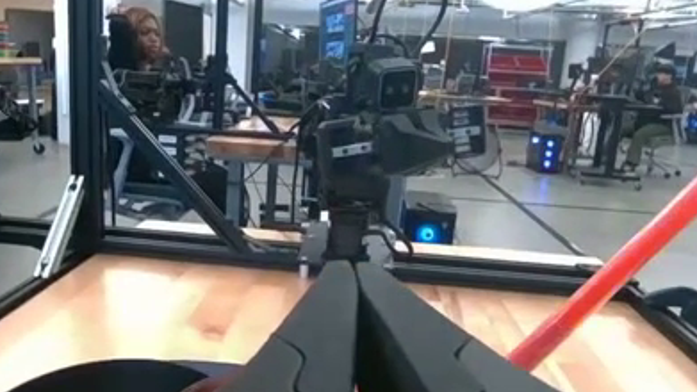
point (x=526, y=302) range from camera (centimetres) = 78.0
camera range gap point (x=596, y=138) over point (x=214, y=337) (centimetres) = 462.8
point (x=389, y=369) observed depth (centimetres) = 7.4
depth at point (x=389, y=312) (centimetres) = 8.2
which nearer point (x=282, y=343) vs point (x=646, y=107) = point (x=282, y=343)
